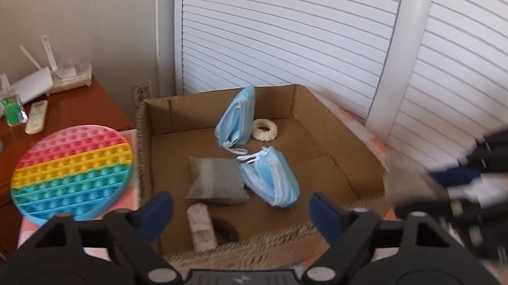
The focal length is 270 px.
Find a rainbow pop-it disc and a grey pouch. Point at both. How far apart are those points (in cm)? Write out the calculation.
Rainbow pop-it disc: pixel (71, 172), depth ≈ 31.6 cm
Grey pouch: pixel (216, 182), depth ≈ 29.2 cm
Gap across the image ≈ 20.6 cm
Depth gap = 31.6 - 29.2 = 2.4 cm
Total distance = sqrt(gap across the image^2 + depth gap^2) = sqrt(20.6^2 + 2.4^2) = 20.7 cm
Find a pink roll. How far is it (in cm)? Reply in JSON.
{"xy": [201, 226], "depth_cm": 25.0}
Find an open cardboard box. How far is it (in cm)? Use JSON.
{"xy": [346, 143], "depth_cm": 33.3}
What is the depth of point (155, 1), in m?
0.836
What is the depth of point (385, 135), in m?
0.454
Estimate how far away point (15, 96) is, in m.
0.460
